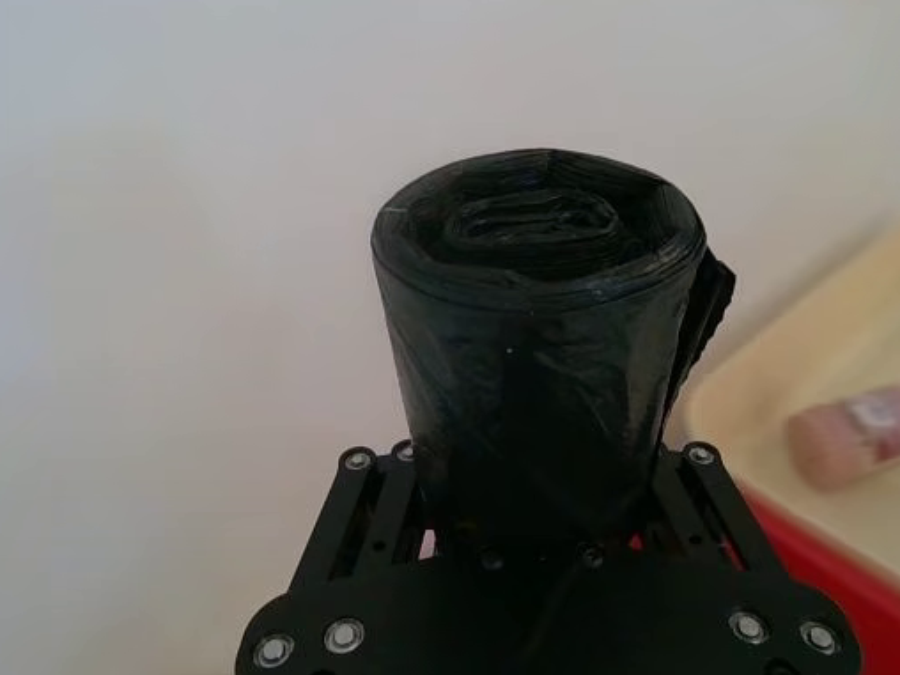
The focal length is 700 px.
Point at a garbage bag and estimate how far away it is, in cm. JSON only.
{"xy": [530, 342], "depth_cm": 9.9}
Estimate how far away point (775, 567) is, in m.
0.13
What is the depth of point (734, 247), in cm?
47.0
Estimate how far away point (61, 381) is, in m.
0.22
